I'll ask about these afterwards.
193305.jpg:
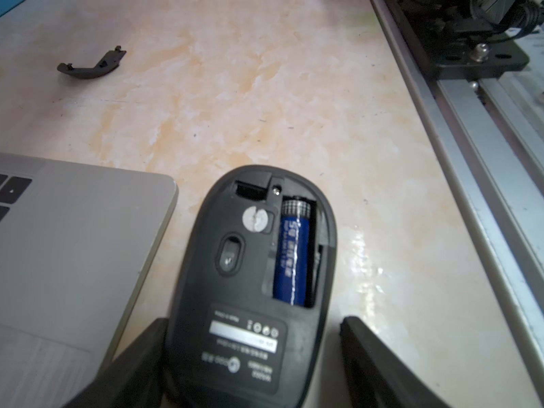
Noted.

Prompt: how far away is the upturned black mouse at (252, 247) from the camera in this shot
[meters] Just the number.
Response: 0.092

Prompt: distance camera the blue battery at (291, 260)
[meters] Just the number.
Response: 0.092

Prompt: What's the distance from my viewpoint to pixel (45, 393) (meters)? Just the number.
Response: 0.082

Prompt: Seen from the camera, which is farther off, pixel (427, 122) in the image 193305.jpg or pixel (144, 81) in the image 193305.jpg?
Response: pixel (144, 81) in the image 193305.jpg

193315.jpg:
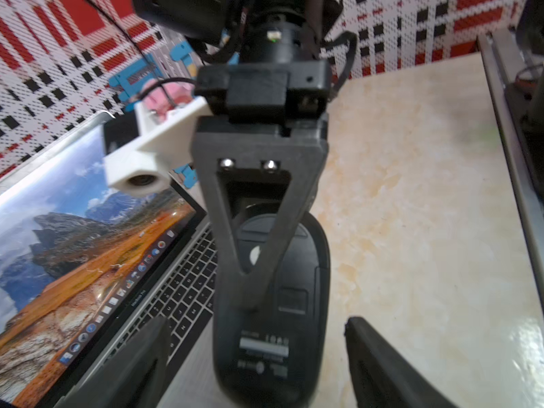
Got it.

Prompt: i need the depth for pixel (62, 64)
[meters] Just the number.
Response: 0.474

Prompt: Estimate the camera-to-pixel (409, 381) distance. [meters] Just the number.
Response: 0.067

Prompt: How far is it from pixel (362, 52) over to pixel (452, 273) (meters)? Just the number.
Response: 0.518

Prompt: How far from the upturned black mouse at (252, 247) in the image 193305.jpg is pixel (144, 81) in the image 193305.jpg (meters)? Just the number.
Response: 0.186

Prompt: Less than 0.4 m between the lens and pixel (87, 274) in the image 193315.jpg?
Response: yes

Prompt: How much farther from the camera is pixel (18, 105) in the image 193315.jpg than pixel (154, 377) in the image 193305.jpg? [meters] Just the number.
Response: 0.342

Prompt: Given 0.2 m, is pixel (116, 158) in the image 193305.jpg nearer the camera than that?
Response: yes

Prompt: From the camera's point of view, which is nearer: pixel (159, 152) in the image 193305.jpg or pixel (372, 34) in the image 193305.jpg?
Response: pixel (159, 152) in the image 193305.jpg

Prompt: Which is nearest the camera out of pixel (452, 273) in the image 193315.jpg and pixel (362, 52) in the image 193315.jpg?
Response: pixel (452, 273) in the image 193315.jpg

